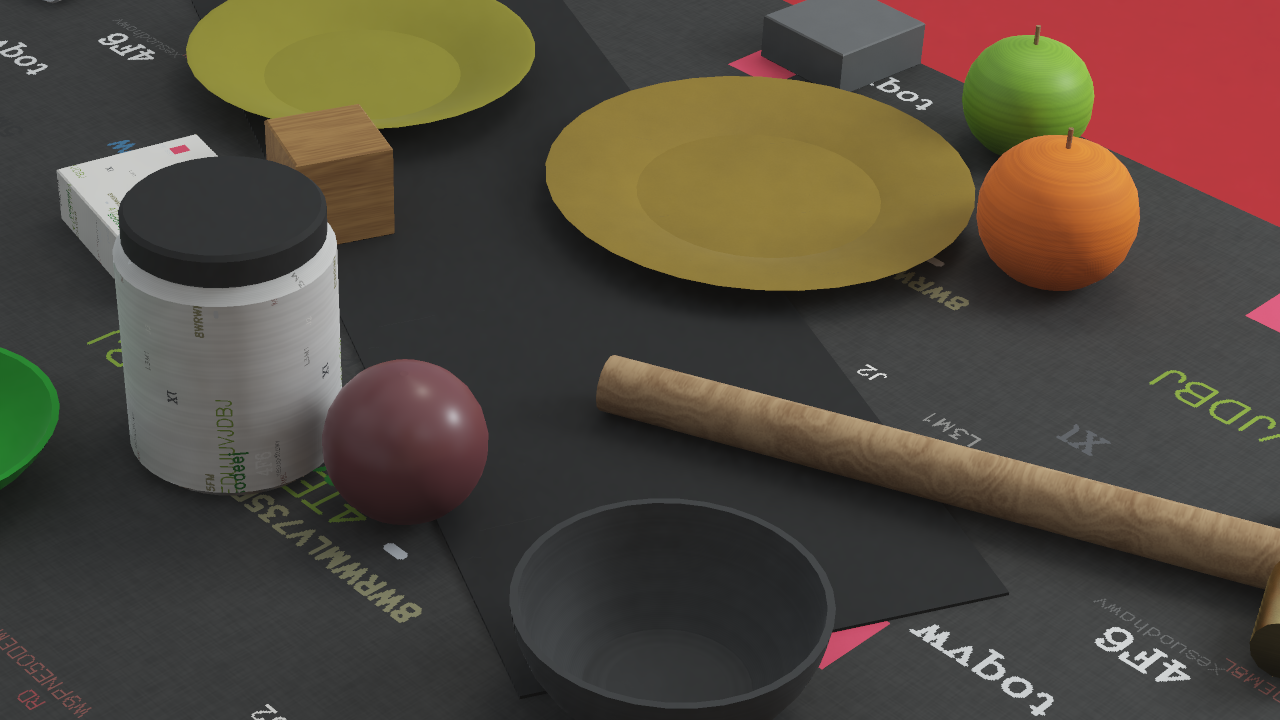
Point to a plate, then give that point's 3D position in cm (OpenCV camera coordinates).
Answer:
(760,183), at (6.1, -8.9, 120.9)

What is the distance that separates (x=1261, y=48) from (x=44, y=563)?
244.6 centimetres

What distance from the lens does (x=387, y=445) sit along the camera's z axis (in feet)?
3.05

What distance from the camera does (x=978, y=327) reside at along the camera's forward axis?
3.664ft

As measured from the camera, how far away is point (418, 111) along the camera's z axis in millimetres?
1257

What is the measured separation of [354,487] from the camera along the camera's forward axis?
94.2 centimetres

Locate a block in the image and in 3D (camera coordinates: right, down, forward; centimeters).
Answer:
(340, 167), at (-14.1, -9.1, 112.7)

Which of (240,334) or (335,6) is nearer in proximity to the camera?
(240,334)

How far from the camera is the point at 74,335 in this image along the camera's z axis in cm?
108.0

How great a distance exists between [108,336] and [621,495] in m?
0.26

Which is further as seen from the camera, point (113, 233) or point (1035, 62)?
point (1035, 62)

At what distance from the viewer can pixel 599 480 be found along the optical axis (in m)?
1.00

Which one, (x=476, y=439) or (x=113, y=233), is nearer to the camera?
(x=476, y=439)

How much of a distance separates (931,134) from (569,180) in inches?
7.67

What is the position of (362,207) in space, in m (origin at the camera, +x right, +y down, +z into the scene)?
(-0.133, -0.073, 1.144)

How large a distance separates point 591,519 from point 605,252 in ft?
0.89

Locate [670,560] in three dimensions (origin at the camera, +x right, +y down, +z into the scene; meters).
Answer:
(0.012, 0.077, 0.922)

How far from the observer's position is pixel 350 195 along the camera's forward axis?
1138 mm

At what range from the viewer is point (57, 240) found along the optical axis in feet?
3.76
